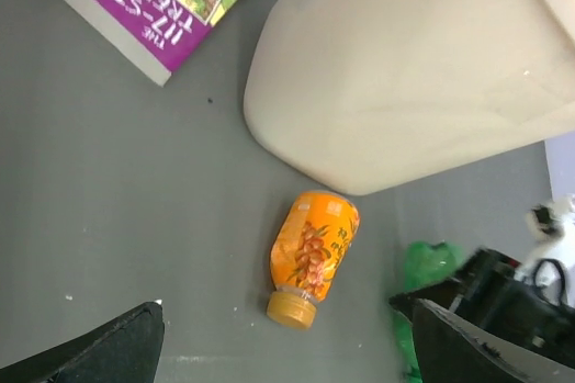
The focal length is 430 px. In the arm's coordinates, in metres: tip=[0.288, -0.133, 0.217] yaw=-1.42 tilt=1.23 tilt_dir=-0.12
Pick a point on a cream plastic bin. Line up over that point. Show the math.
Cream plastic bin: pixel (379, 90)
Where the gripper would land: (123, 342)
Error right in the image ~ 0.118 m
Error up in the image ~ 0.171 m
Image right, in the arm's axes = (cos(yaw), sin(yaw)) = (cos(-1.42), sin(-1.42)) = (0.150, -0.989)
Image up, in the arm's axes = (-sin(yaw), cos(yaw)) = (0.989, 0.150)
Move = error right * image right + error up * image up = 0.118 * (0.150, -0.989) + 0.171 * (0.989, 0.150) = (0.187, -0.091) m
Goal = tip + move = (0.288, -0.133) + (0.187, -0.091) = (0.475, -0.224) m
Length of the move = sqrt(0.187**2 + (-0.091)**2) = 0.208 m
Lined up to begin with (within 0.02 m)? 0.208 >= 0.02, so no
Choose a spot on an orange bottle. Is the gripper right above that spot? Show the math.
Orange bottle: pixel (315, 237)
Where the gripper would land: (123, 342)
Error right in the image ~ 0.135 m
Error up in the image ~ 0.090 m
Image right, in the arm's axes = (cos(yaw), sin(yaw)) = (cos(-1.42), sin(-1.42)) = (0.150, -0.989)
Image up, in the arm's axes = (-sin(yaw), cos(yaw)) = (0.989, 0.150)
Move = error right * image right + error up * image up = 0.135 * (0.150, -0.989) + 0.090 * (0.989, 0.150) = (0.109, -0.120) m
Goal = tip + move = (0.288, -0.133) + (0.109, -0.120) = (0.397, -0.253) m
Length of the move = sqrt(0.109**2 + (-0.120)**2) = 0.162 m
Lined up (within 0.02 m)? 0.162 >= 0.02, so no
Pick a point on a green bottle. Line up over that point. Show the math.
Green bottle: pixel (429, 262)
Where the gripper would land: (123, 342)
Error right in the image ~ 0.287 m
Error up in the image ~ 0.090 m
Image right, in the arm's axes = (cos(yaw), sin(yaw)) = (cos(-1.42), sin(-1.42)) = (0.150, -0.989)
Image up, in the arm's axes = (-sin(yaw), cos(yaw)) = (0.989, 0.150)
Move = error right * image right + error up * image up = 0.287 * (0.150, -0.989) + 0.090 * (0.989, 0.150) = (0.132, -0.270) m
Goal = tip + move = (0.288, -0.133) + (0.132, -0.270) = (0.420, -0.403) m
Length of the move = sqrt(0.132**2 + (-0.270)**2) = 0.301 m
Lined up to begin with (within 0.02 m)? 0.301 >= 0.02, so no
